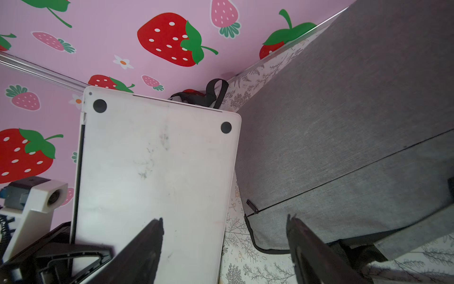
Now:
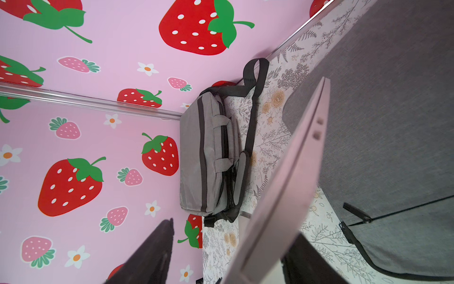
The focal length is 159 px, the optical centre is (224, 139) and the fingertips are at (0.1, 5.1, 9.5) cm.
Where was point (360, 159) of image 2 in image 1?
[260, 168]
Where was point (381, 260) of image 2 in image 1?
[259, 241]
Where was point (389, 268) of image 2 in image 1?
[262, 245]
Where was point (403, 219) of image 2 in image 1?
[273, 211]
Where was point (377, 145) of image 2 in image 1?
[270, 159]
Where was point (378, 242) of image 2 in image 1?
[260, 228]
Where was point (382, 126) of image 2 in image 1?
[274, 147]
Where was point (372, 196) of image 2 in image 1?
[261, 195]
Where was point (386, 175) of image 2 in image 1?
[270, 180]
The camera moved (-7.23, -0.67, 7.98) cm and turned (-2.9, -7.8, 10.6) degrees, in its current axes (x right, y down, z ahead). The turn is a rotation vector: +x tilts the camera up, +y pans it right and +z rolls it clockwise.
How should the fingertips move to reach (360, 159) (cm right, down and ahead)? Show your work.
Match in image 1: (260, 168)
Lens distortion: small
Corrected for the turn = (260, 168) rotated by (2.9, 7.8, -10.6) degrees = (287, 151)
Parallax in x = 287 - 360 = -73 px
Pixels from centre = 287 - 224 = 63 px
Depth = (focal length * move right - pixels from centre * move ahead) / parallax = (159 * (-7.23) - 63 * 7.98) / (-73) = (-1149.57 - 502.74) / (-73) = -1652.31 / (-73) = 22.6 cm
Right of the camera ≈ 19.5 cm
Down from the camera ≈ 2.7 cm
From the fingertips = (right, down, depth) - fingertips = (19.5, 2.7, 22.6) - (0.1, 5.1, 9.5) = (19.4, -2.4, 13.1) cm
If I closed now, would that point be between the fingertips? no
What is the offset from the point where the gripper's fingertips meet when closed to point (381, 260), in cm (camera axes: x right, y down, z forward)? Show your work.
Match in image 1: (259, 241)
Lens distortion: small
Corrected for the turn = (259, 241) rotated by (2.9, 7.8, -10.6) degrees = (299, 224)
Parallax in x = 299 - 381 = -82 px
Pixels from centre = 299 - 224 = 75 px
Depth = (focal length * move right - pixels from centre * move ahead) / parallax = (159 * (-7.23) - 75 * 7.98) / (-82) = (-1149.57 - 598.5) / (-82) = -1748.07 / (-82) = 21.3 cm
Right of the camera ≈ 21.1 cm
Down from the camera ≈ 15.2 cm
From the fingertips = (right, down, depth) - fingertips = (21.1, 15.2, 21.3) - (0.1, 5.1, 9.5) = (21.0, 10.1, 11.8) cm
If I closed now, would that point be between the fingertips? no
